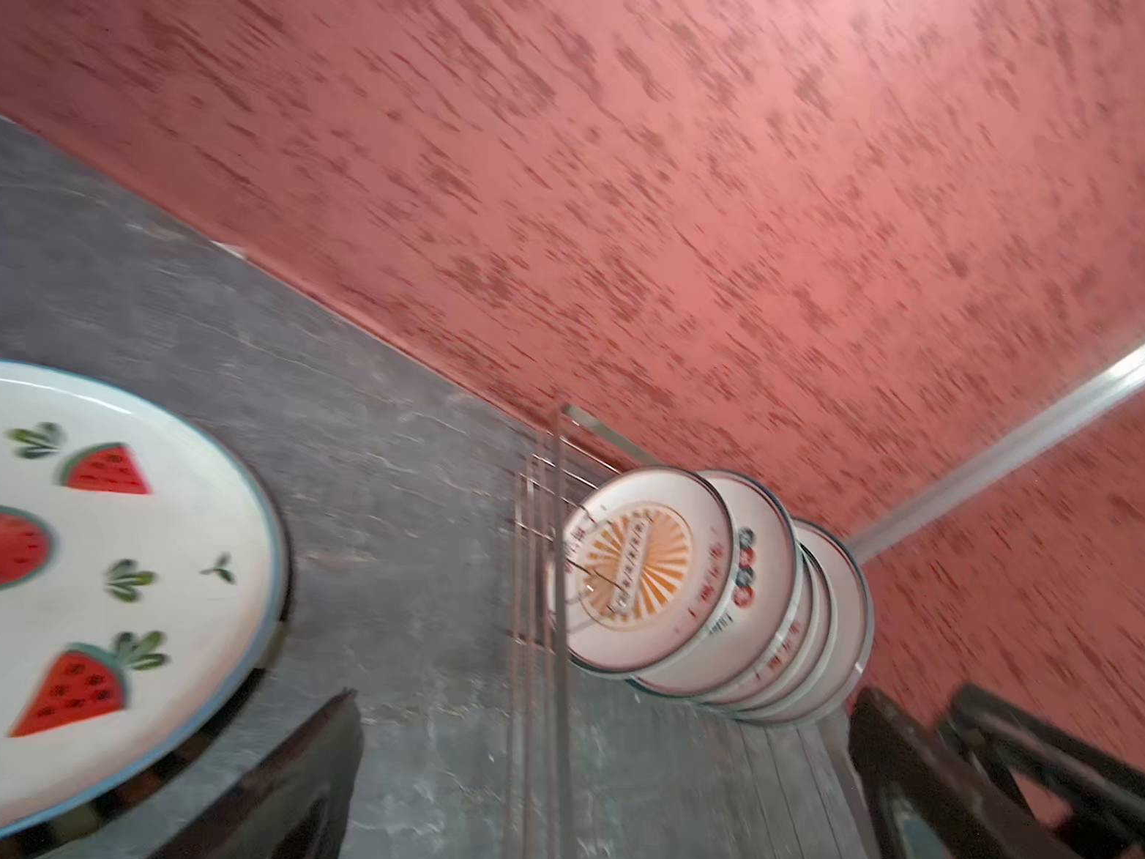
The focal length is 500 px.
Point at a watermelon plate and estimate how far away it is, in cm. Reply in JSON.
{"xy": [60, 578], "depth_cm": 22.4}
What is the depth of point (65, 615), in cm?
21.9
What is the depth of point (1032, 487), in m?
0.746
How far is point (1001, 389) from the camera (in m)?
0.710
